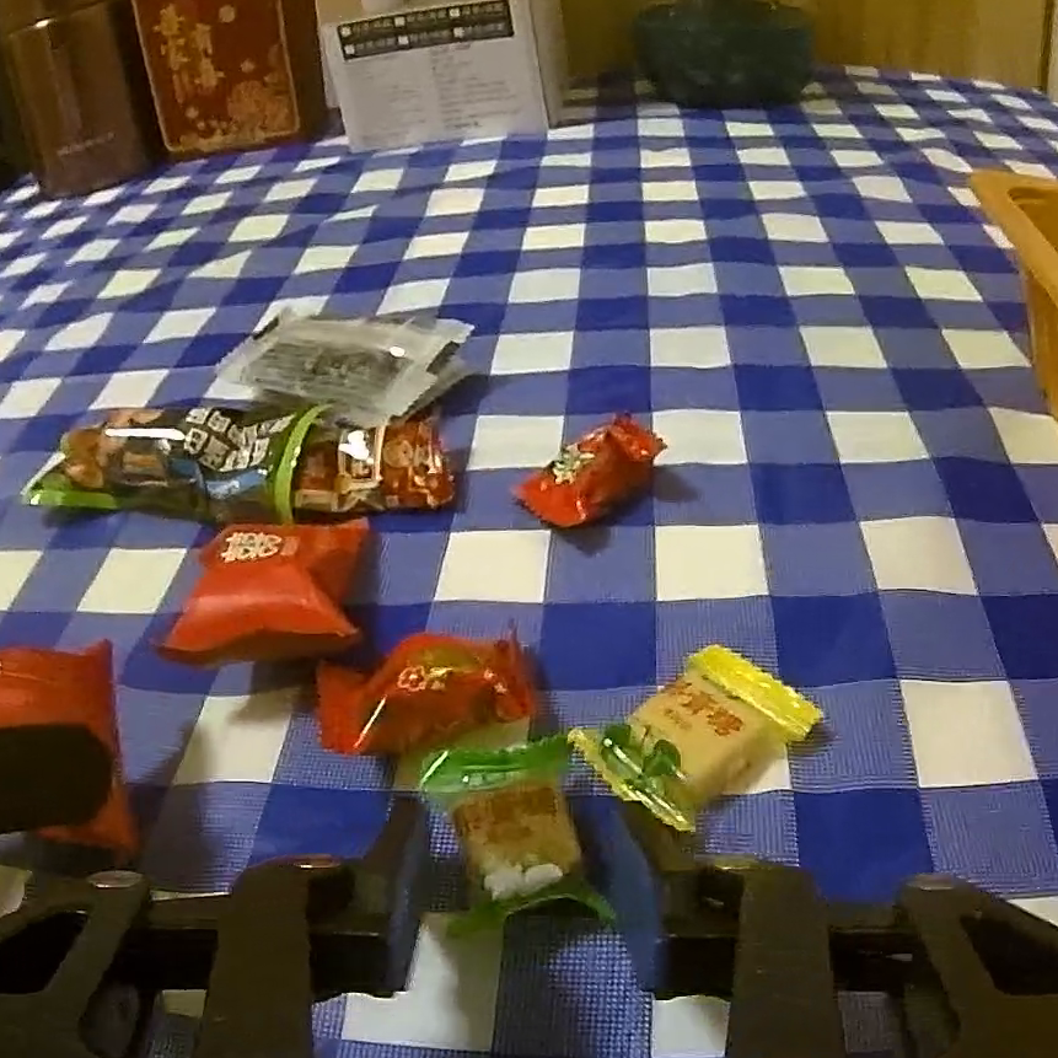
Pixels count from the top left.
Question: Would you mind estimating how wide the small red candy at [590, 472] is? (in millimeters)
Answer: Maybe 21 mm.

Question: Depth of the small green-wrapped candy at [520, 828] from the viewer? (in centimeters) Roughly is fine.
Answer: The camera is 16 cm from the small green-wrapped candy at [520, 828].

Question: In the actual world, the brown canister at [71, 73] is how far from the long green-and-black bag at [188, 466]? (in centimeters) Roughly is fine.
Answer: It comes to 47 cm.

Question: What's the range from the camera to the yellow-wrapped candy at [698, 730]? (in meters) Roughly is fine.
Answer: Looks like 0.18 m.

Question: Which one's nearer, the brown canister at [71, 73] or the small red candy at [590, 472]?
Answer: It's the small red candy.

